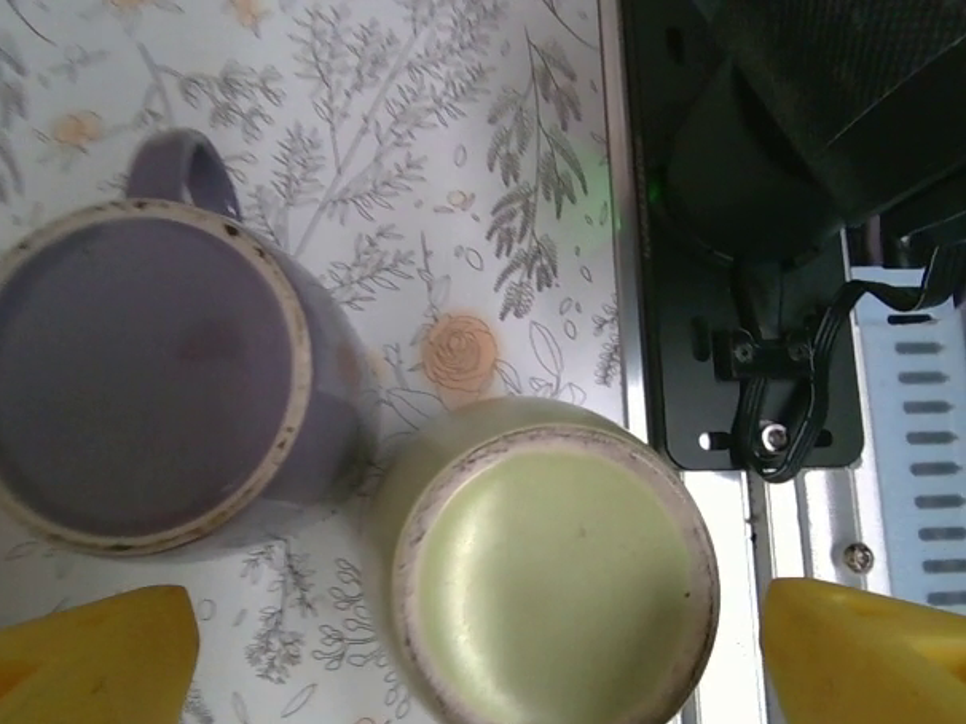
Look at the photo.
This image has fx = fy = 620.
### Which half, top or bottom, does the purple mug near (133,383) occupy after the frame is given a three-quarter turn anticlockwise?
top

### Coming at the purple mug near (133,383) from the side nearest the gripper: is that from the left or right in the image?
right

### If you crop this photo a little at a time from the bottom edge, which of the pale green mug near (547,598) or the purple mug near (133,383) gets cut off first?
the pale green mug

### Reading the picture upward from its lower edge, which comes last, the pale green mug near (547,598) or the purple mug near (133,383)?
the purple mug

